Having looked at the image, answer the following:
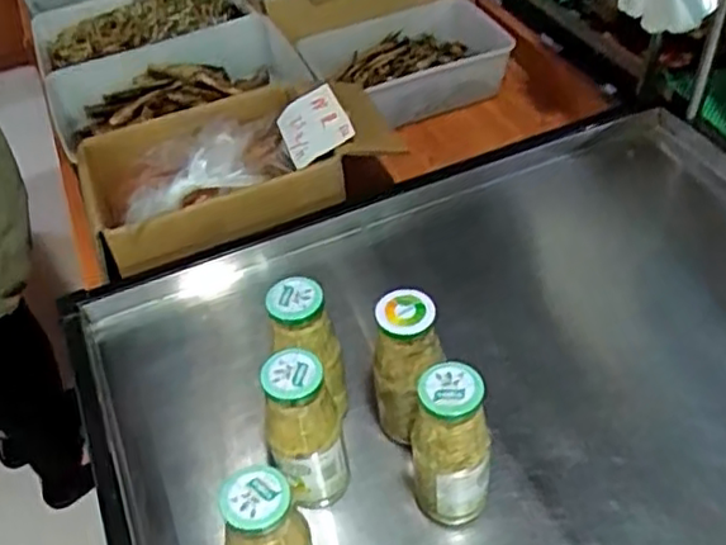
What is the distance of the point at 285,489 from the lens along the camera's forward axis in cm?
54.3

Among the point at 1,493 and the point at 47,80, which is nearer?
the point at 47,80

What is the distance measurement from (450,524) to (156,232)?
47.7 cm

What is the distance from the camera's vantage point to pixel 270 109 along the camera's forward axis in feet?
3.484

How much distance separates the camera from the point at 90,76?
1.206 meters

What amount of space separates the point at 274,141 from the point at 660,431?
1.965 ft

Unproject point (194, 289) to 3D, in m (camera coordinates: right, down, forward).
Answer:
(-0.197, 0.020, 0.905)

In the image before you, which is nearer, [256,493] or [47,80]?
[256,493]

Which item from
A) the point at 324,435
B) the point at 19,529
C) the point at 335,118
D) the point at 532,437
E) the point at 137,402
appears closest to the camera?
the point at 324,435

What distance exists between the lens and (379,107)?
46.48 inches

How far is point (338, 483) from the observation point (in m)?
0.699

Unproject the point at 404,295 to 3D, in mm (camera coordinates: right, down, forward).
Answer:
(35, 20, 656)

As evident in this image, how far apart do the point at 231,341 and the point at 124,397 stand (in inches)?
4.95

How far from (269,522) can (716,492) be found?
0.408 metres

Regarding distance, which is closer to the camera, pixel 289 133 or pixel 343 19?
pixel 289 133

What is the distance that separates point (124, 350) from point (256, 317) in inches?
5.89

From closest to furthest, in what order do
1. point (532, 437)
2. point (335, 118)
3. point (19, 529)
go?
point (532, 437)
point (335, 118)
point (19, 529)

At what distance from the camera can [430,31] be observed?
49.05 inches

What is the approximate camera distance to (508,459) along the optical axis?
0.718 m

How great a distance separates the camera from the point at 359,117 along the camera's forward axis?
1172 mm

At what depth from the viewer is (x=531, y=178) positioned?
98.5cm

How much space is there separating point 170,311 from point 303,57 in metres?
0.573

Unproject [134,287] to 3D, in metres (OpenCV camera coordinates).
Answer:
(-0.260, 0.017, 0.880)
